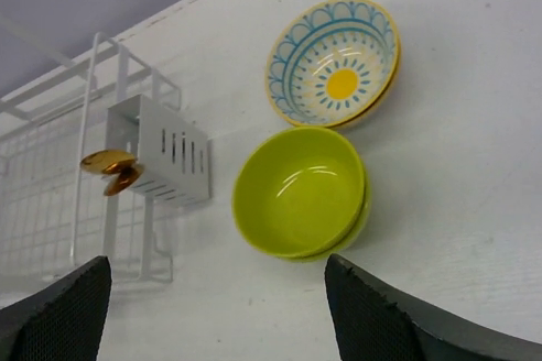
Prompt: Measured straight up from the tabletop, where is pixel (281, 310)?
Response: Its height is 0.000 m.

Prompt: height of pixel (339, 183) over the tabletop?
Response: Its height is 0.030 m.

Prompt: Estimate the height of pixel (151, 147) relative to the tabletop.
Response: Its height is 0.107 m.

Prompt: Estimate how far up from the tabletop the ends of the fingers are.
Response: The drop is 0.261 m.

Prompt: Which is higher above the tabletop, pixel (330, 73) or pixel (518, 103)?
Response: Pixel (330, 73) is higher.

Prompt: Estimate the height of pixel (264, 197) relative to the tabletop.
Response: It's 0.043 m up.

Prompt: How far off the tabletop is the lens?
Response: It's 0.384 m up.

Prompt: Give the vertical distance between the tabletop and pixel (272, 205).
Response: It's 0.035 m up.

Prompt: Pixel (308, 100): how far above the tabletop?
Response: It's 0.024 m up.

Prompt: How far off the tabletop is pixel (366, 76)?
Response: It's 0.022 m up.

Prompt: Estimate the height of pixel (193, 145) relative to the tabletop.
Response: Its height is 0.036 m.

